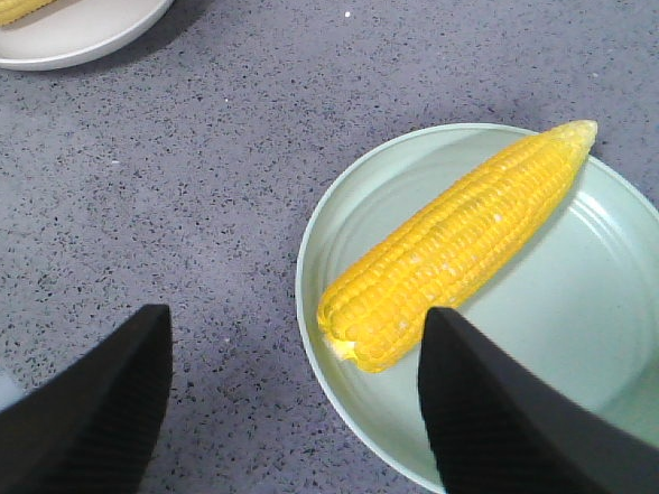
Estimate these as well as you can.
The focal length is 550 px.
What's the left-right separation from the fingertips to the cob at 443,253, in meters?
0.067 m to the right
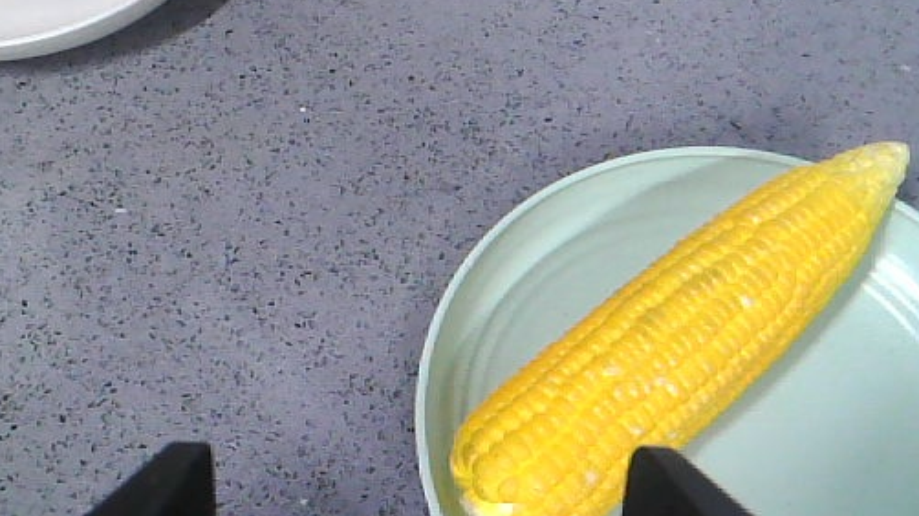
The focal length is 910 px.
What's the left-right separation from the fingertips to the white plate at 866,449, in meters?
0.141 m to the right
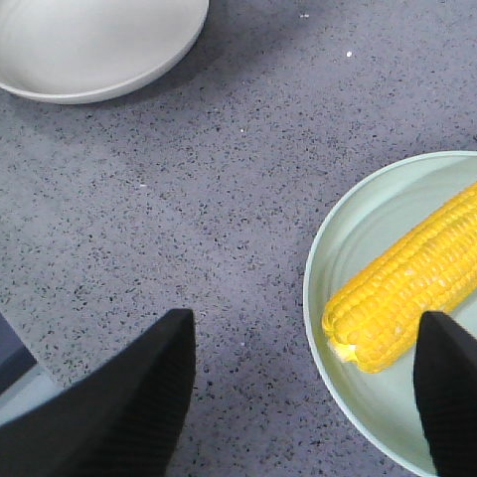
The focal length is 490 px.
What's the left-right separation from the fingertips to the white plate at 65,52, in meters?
0.195 m to the left
